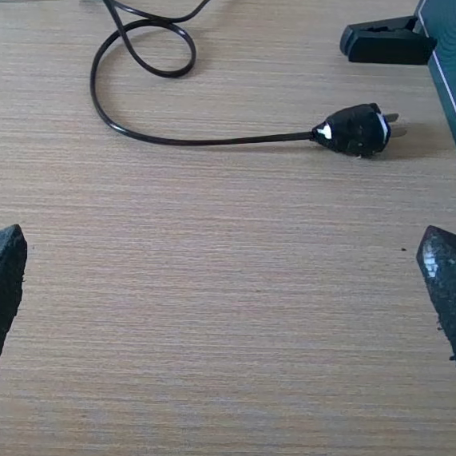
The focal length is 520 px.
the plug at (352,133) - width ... 0.036 metres
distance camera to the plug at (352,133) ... 0.347 metres
